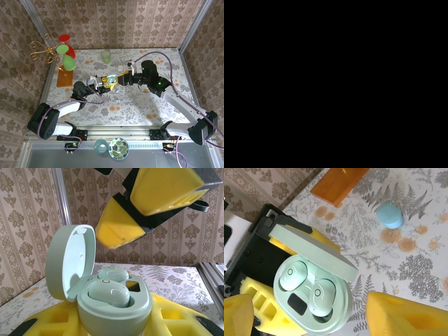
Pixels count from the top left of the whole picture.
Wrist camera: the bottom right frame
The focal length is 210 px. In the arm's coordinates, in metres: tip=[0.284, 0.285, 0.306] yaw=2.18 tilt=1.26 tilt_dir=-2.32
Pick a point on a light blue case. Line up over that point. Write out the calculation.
Light blue case: at (389, 214)
Going straight down, the gripper lands at: (340, 322)
Offset right in the picture ≈ 0.030 m
Offset up in the picture ≈ 0.261 m
Picture right, in the arm's axes = (cos(yaw), sin(yaw)) = (cos(2.18), sin(2.18)) = (-0.572, 0.820)
Picture up, in the arm's axes = (-sin(yaw), cos(yaw)) = (-0.820, -0.572)
Move = offset right × picture right + offset up × picture up = 0.030 × (-0.572, 0.820) + 0.261 × (-0.820, -0.572) = (-0.231, -0.125) m
Target = tip + move = (0.284, 0.285) + (-0.231, -0.125) = (0.053, 0.160) m
Distance to move = √((-0.231)² + (-0.125)²) = 0.263 m
Lined up already (within 0.02 m)? 0.263 ≥ 0.02, so no
